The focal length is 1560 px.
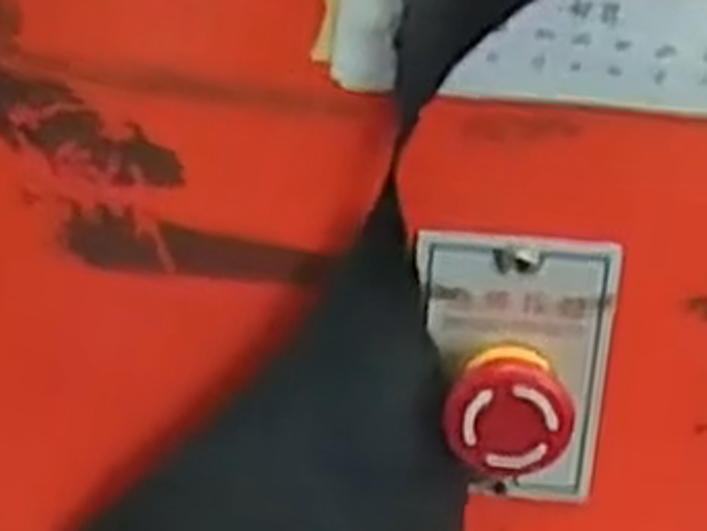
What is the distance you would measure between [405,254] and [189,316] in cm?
7.3

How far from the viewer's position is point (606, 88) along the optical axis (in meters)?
0.43

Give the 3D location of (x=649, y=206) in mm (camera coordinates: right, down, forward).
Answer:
(86, -17, 445)

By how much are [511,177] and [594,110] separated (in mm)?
30

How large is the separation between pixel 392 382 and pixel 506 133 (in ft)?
0.26

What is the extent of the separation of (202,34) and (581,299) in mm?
134

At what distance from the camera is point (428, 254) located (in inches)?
17.68

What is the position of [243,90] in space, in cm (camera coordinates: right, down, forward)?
(-3.0, -4.9, 43.6)

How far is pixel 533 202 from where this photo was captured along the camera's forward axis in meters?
0.45

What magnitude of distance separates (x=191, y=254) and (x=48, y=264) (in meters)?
0.04

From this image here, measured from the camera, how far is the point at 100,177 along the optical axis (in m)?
0.45

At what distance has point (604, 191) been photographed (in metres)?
0.45

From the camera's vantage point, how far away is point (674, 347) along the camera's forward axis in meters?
0.47

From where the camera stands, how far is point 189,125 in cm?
44.2

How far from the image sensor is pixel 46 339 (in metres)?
0.48

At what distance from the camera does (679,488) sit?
0.49 m

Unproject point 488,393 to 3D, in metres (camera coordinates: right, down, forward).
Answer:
(0.039, 0.037, 0.446)

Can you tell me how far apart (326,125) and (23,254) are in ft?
0.32
